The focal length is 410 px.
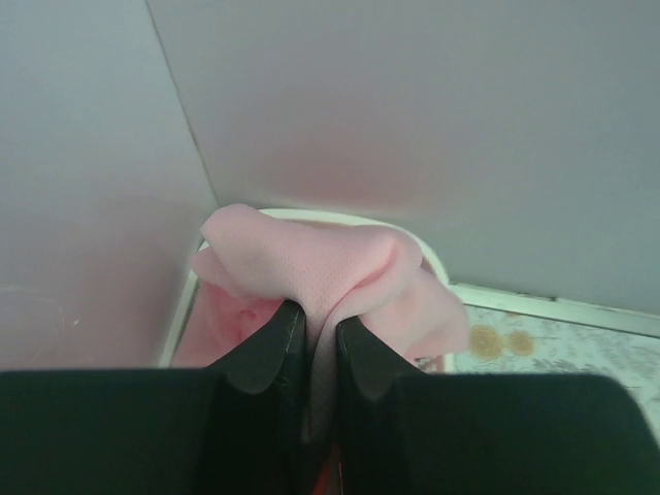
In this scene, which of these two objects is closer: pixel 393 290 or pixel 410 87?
pixel 393 290

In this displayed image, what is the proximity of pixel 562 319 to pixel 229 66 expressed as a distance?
0.432 m

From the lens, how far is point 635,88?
0.765ft

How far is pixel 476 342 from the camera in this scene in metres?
0.438

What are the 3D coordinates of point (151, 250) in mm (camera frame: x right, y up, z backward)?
(-132, 1, -310)

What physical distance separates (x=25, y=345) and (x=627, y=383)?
52.7 centimetres

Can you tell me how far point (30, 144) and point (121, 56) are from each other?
88mm

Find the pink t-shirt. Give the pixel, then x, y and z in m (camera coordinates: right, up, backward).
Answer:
[320, 263], at (0.000, -0.004, -0.119)

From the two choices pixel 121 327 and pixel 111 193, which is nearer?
pixel 111 193

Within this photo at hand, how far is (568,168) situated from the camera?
0.296m

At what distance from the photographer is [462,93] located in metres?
0.257

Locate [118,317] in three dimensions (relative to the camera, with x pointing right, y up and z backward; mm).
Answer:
(-141, -45, -277)

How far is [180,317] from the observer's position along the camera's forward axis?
0.368 meters

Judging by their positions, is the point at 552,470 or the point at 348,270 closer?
the point at 552,470

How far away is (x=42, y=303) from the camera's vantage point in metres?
0.203

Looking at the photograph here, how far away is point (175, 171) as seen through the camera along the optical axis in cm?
33.4

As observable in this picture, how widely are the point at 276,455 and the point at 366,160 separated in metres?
0.289

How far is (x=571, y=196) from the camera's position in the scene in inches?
12.62
